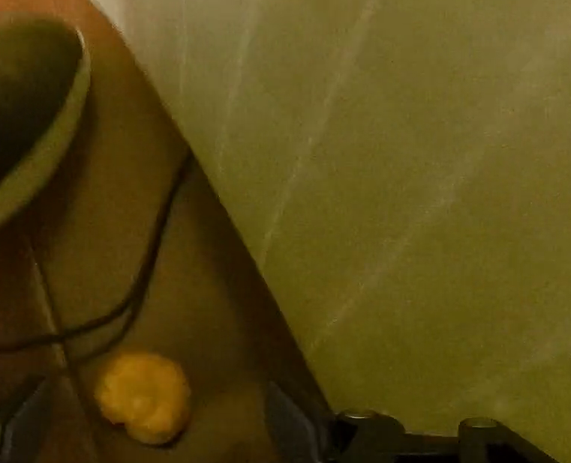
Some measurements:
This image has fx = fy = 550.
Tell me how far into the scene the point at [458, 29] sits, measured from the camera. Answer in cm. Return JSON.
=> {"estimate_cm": 10.4}
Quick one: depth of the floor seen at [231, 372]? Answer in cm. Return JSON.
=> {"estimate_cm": 20.2}
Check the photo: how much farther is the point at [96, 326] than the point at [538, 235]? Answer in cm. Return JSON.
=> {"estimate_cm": 9.6}
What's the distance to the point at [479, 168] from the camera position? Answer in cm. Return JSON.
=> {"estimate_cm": 11.3}
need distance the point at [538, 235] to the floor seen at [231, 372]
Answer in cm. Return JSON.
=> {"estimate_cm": 13.1}
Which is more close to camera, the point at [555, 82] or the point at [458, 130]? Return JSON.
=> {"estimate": "point at [555, 82]"}
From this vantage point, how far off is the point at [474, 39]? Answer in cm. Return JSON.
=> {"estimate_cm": 10.2}
